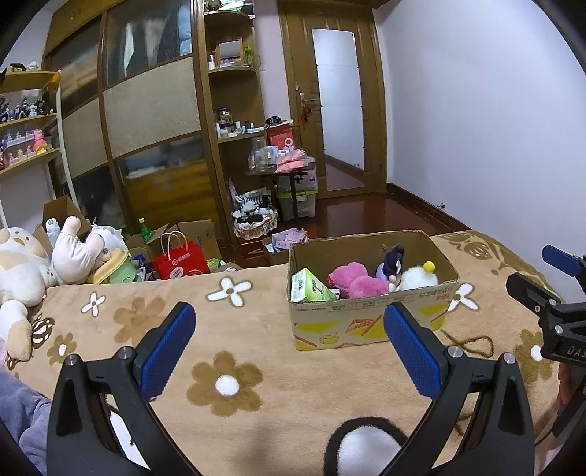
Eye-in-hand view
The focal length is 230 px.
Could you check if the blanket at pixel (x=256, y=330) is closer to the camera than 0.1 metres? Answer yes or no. No
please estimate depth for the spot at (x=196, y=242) 1.065 metres
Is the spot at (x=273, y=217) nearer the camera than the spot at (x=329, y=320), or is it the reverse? The spot at (x=329, y=320)
